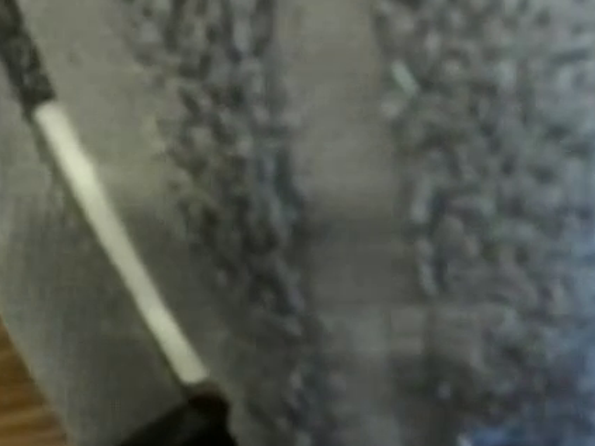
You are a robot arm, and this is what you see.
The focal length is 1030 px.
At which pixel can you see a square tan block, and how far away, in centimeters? This image doesn't seem to have a square tan block in it.
